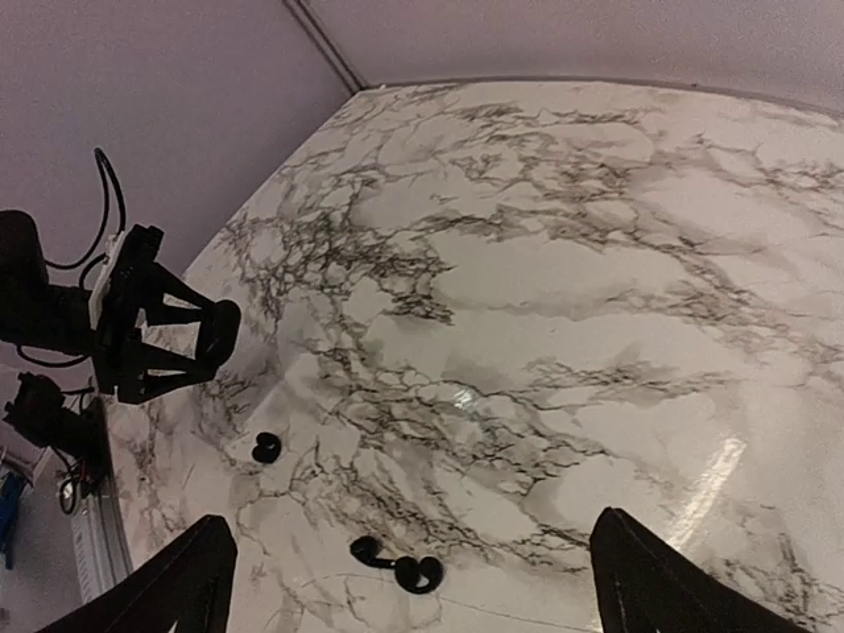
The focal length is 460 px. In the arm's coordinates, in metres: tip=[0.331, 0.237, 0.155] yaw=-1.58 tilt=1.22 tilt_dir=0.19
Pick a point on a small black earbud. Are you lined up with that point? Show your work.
Small black earbud: at (412, 570)
Going straight down, the gripper lands at: (558, 586)
Gap right in the image ≈ -0.079 m
Gap up in the image ≈ 0.019 m
Image right, in the arm's axes = (cos(yaw), sin(yaw)) = (cos(-1.58), sin(-1.58)) = (-0.009, -1.000)
Image up, in the arm's axes = (-sin(yaw), cos(yaw)) = (1.000, -0.009)
Move = gap right × image right + gap up × image up = -0.079 × (-0.009, -1.000) + 0.019 × (1.000, -0.009) = (0.020, 0.079) m
New position = tip + move = (0.331, 0.237) + (0.020, 0.079) = (0.351, 0.316) m
Distance to move = √(0.020² + 0.079²) = 0.081 m
Lined up (within 0.02 m)? 0.081 ≥ 0.02, so no
